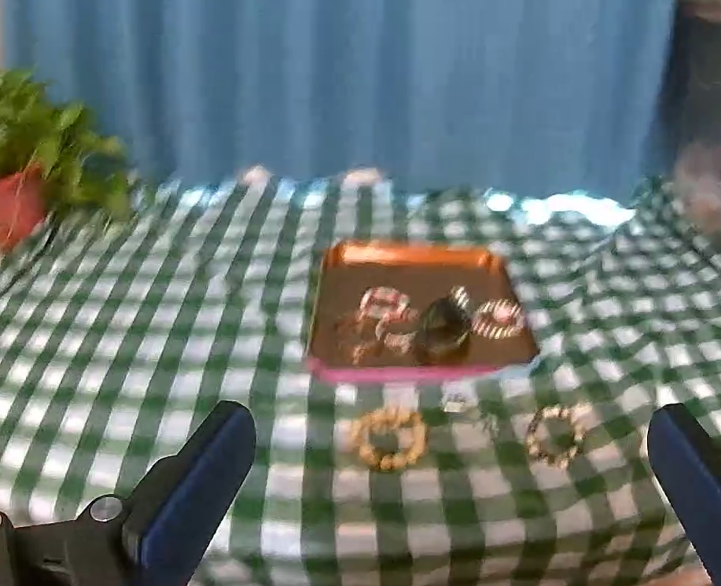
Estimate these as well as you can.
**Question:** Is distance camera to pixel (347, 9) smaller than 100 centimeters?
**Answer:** yes

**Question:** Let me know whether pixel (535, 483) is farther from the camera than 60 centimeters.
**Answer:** no

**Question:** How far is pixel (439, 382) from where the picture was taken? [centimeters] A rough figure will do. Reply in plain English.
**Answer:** Looking through the camera, pixel (439, 382) is about 48 centimeters away.

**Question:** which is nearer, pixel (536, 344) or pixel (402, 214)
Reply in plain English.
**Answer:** Of pixel (536, 344) and pixel (402, 214), nearest the camera position is pixel (536, 344).

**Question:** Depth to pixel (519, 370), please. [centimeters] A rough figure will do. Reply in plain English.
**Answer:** Looking through the camera, pixel (519, 370) is about 47 centimeters away.

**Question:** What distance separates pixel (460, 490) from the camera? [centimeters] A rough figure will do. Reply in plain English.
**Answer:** The distance between the lens and pixel (460, 490) is 37 centimeters.

